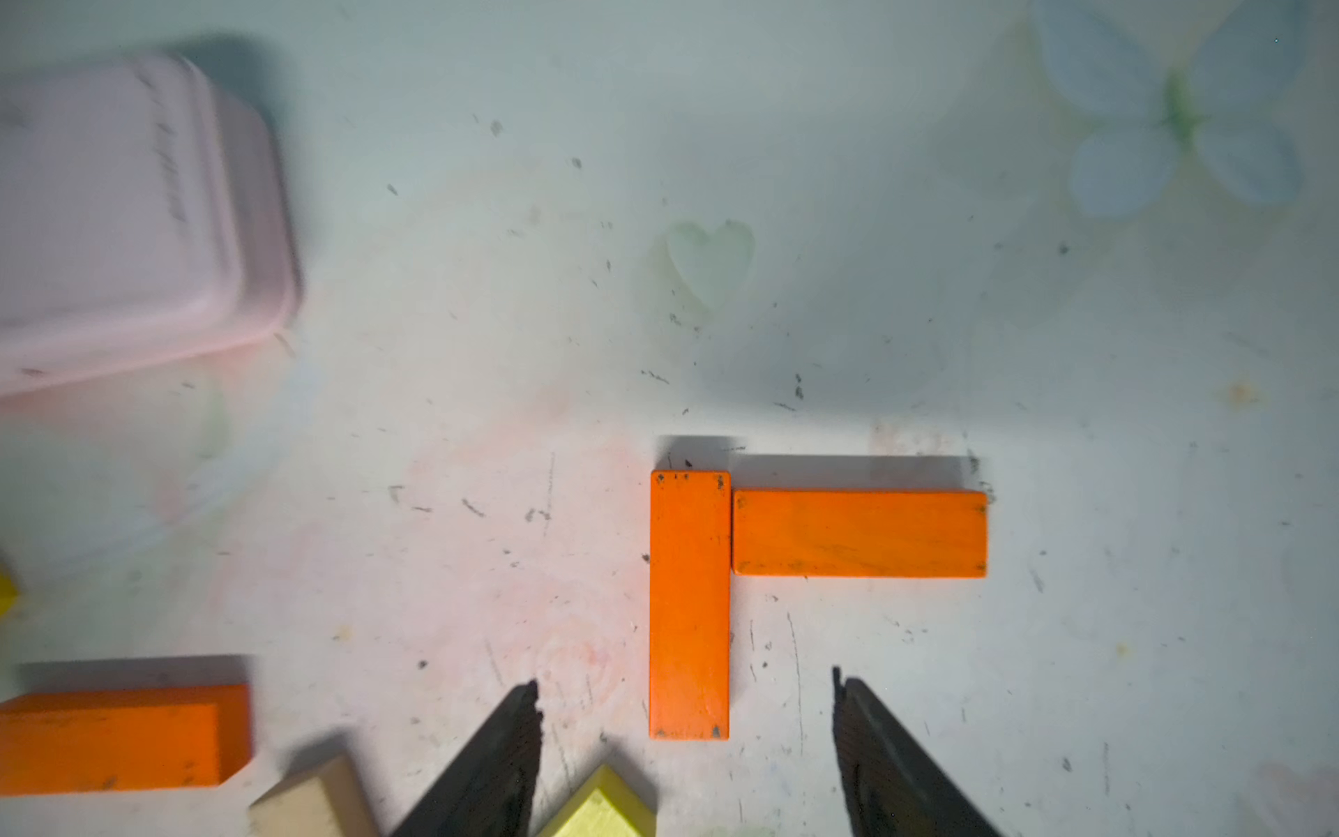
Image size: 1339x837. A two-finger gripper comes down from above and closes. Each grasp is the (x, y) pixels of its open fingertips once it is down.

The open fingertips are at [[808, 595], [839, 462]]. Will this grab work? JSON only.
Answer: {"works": true}

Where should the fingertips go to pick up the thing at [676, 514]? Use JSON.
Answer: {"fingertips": [[810, 457], [810, 600]]}

